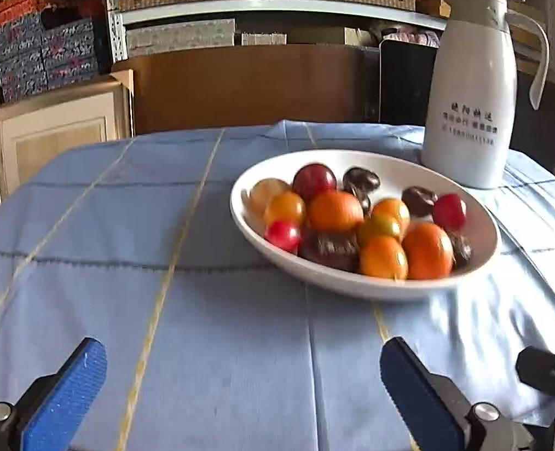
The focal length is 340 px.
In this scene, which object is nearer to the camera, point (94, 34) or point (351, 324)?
point (351, 324)

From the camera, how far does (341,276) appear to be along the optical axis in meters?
0.205

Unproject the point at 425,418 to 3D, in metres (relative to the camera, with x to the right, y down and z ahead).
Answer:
(0.043, 0.052, 0.076)

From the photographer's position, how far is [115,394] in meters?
0.165

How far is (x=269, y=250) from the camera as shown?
23.2 cm

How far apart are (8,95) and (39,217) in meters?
1.242

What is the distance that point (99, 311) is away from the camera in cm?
22.2

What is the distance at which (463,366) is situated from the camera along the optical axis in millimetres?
186

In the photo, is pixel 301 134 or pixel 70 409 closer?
pixel 70 409

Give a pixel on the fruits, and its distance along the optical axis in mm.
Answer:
(354,218), 269 mm

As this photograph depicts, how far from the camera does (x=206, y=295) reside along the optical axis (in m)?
0.243

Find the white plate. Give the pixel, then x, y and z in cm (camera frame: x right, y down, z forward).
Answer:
[357, 279], at (5.0, 3.3, 20.2)

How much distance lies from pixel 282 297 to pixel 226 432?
4.37 inches

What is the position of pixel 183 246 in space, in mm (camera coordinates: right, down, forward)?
(-85, 18, 296)

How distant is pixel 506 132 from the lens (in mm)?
391

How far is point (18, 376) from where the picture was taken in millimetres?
160

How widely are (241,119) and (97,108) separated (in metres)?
0.518

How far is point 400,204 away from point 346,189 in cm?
5.3

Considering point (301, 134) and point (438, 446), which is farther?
point (301, 134)

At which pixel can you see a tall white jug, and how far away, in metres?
(469, 91), 0.379 metres

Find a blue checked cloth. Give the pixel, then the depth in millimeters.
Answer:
[248, 381], 182 millimeters
